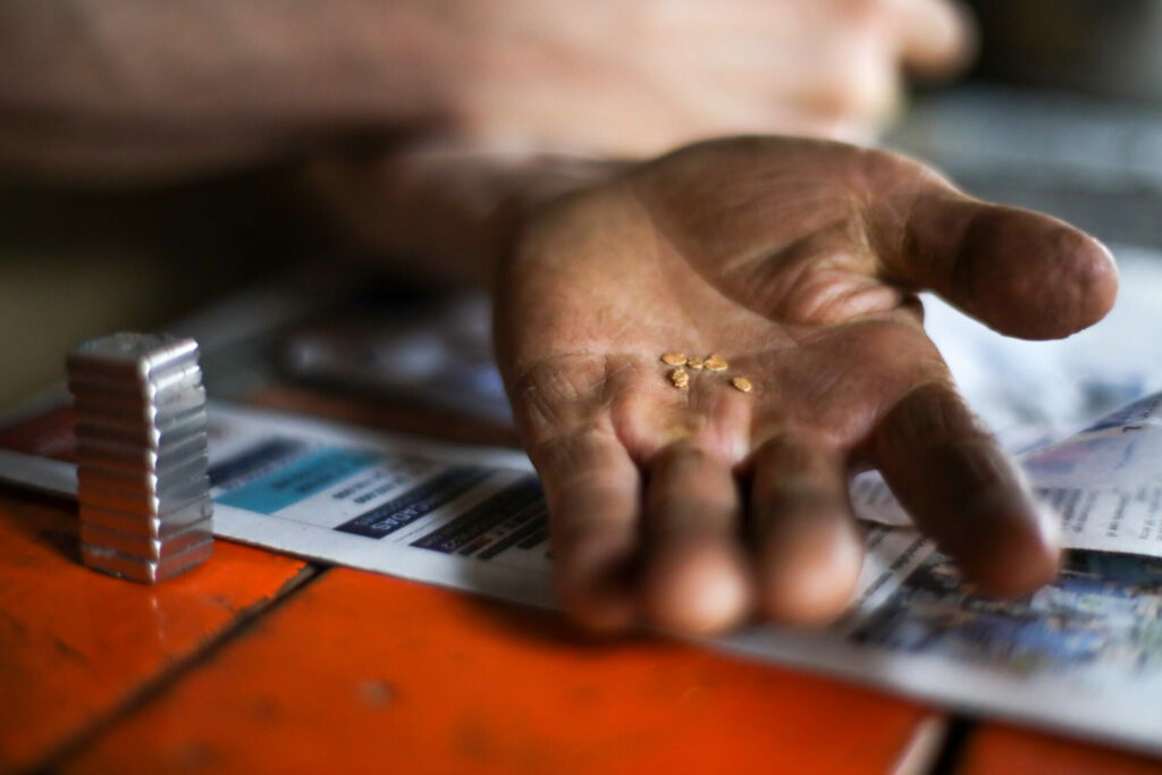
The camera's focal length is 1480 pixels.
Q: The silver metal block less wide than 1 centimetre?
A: No.
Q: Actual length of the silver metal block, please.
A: Roughly 5.3 centimetres.
